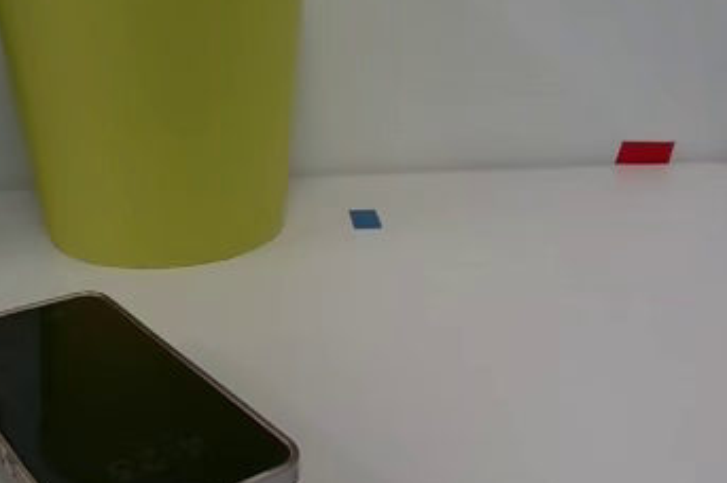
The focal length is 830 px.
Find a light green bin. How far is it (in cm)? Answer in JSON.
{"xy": [149, 26], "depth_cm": 42.7}
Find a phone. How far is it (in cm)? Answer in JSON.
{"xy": [111, 437], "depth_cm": 27.3}
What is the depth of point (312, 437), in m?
0.340
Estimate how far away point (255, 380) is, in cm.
38.1
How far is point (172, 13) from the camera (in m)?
0.425
